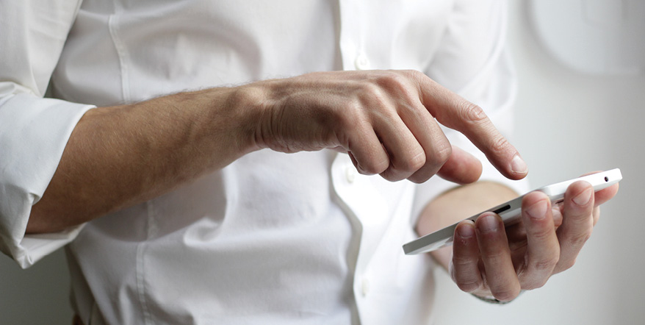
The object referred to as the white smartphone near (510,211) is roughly 0.134 metres long.
